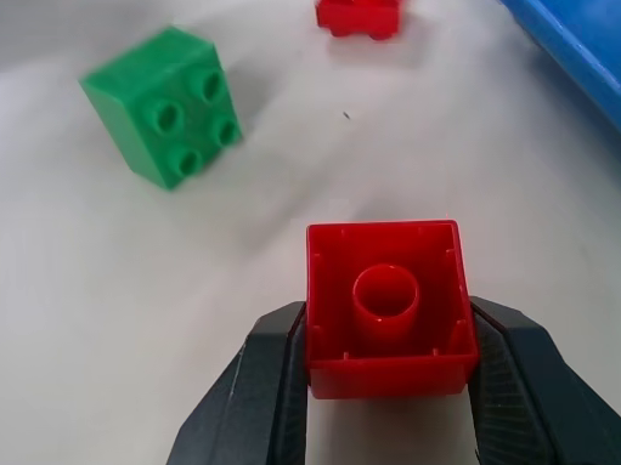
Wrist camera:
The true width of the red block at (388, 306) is 2.9 cm.
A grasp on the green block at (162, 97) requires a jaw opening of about 3.7 cm.
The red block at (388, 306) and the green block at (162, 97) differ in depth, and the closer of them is the red block.
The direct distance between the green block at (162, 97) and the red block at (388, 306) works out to 8.7 cm.
